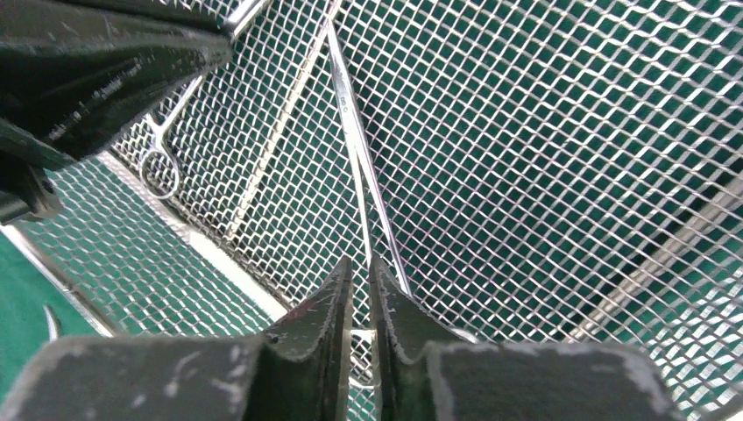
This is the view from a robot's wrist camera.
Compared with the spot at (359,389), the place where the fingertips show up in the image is higher.
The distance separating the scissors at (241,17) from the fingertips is 4.9 in.
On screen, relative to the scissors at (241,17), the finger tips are lower.
